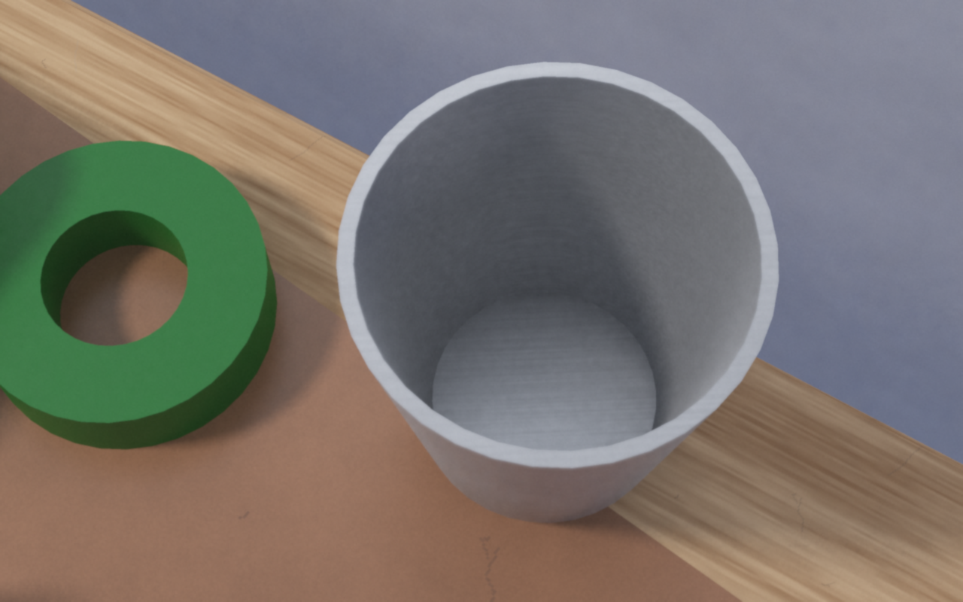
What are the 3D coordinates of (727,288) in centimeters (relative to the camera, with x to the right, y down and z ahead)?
(4.7, -0.2, 32.9)

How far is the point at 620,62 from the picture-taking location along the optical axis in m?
0.82

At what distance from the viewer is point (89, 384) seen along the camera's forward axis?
1.203ft

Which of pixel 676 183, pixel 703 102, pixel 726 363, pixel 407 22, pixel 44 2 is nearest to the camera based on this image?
pixel 726 363

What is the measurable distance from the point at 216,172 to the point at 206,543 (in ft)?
0.27

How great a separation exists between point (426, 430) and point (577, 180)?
73 mm

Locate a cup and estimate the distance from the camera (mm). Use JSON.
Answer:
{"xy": [556, 281], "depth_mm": 386}

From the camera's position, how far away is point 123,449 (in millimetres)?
381

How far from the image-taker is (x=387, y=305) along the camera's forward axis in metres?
0.34

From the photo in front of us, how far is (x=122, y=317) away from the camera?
15.46 inches

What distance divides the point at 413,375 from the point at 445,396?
0.94 inches

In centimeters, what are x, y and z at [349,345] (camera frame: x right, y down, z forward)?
(-3.0, 1.0, 39.0)

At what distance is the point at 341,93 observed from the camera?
3.342ft

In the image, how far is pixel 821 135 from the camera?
0.78 m

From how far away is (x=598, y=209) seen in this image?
35.8 centimetres

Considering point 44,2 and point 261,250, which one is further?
point 44,2

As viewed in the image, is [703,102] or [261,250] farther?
[703,102]
